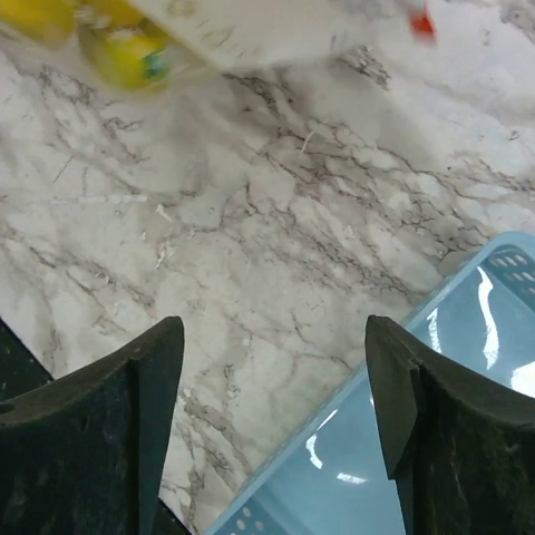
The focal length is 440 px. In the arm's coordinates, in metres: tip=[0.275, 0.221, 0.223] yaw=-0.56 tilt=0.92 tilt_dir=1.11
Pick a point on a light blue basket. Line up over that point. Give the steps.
Light blue basket: pixel (514, 317)
Where the gripper would land: (317, 299)
Error right in the image ≈ 0.151 m
Error up in the image ≈ -0.014 m
Image right, in the arm's axes = (cos(yaw), sin(yaw)) = (cos(-0.56), sin(-0.56)) = (0.847, -0.531)
Image up, in the arm's axes = (-sin(yaw), cos(yaw)) = (0.531, 0.847)
Move = error right × image right + error up × image up = 0.151 × (0.847, -0.531) + (-0.014) × (0.531, 0.847) = (0.120, -0.092) m
Target = tip + move = (0.275, 0.221) + (0.120, -0.092) = (0.395, 0.129) m
Length of the move = √(0.120² + (-0.092)²) = 0.151 m
Lined up already (within 0.02 m)? 0.151 ≥ 0.02, so no
